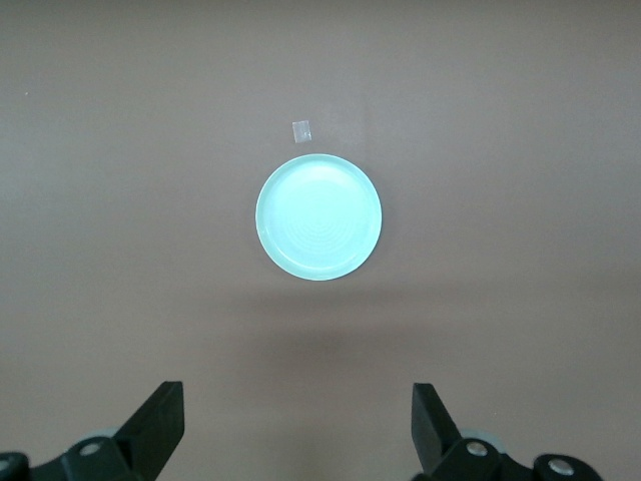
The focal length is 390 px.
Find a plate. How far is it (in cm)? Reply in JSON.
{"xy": [318, 217], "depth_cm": 57.8}
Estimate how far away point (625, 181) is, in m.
0.55
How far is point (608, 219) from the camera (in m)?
0.56
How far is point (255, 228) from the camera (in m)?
0.59
